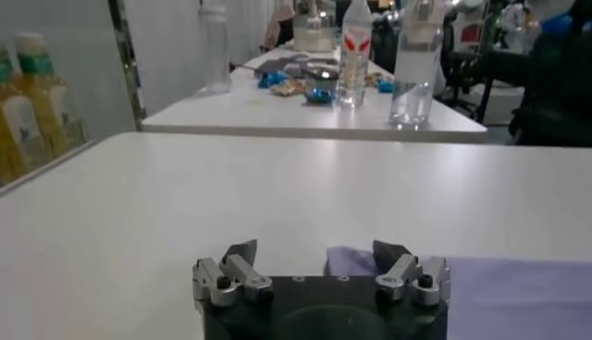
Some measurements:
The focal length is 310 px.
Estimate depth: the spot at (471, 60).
About 3339 mm
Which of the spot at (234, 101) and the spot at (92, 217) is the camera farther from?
The spot at (234, 101)
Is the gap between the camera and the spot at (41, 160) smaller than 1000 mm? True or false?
True
